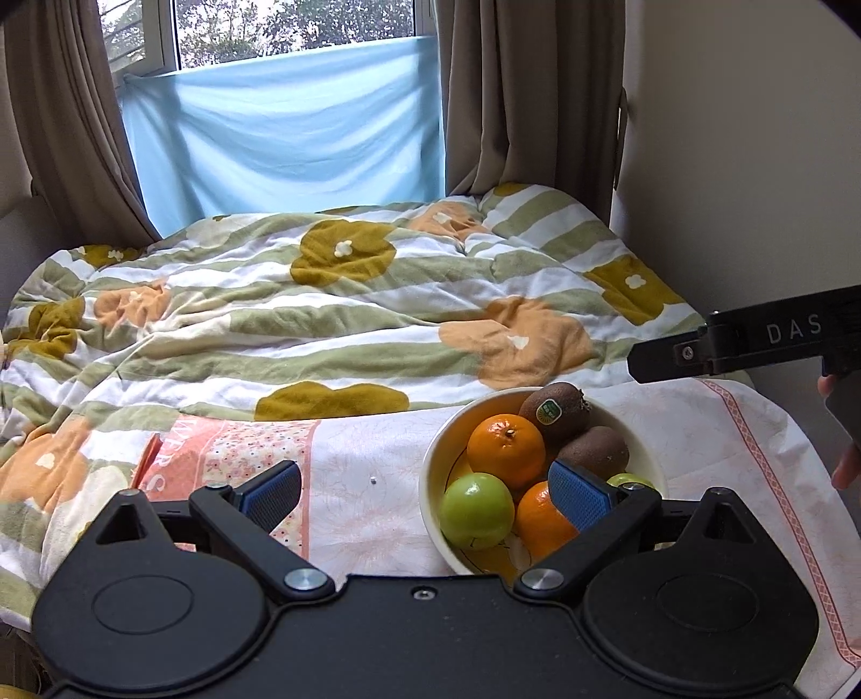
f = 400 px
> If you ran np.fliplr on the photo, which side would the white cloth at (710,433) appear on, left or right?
left
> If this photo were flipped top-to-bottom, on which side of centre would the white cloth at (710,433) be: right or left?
right
